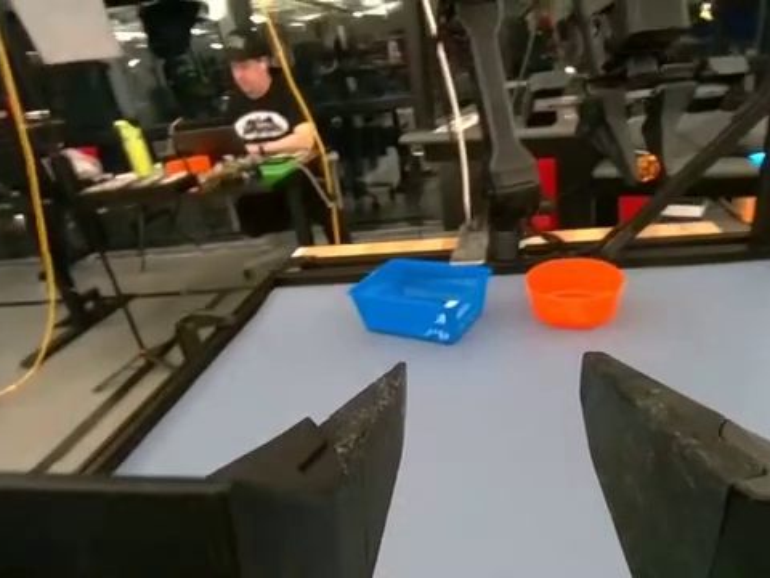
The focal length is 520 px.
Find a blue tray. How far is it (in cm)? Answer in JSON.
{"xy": [445, 288], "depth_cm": 69.8}
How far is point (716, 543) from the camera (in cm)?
6.4
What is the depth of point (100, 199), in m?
2.04
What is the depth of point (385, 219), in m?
3.31
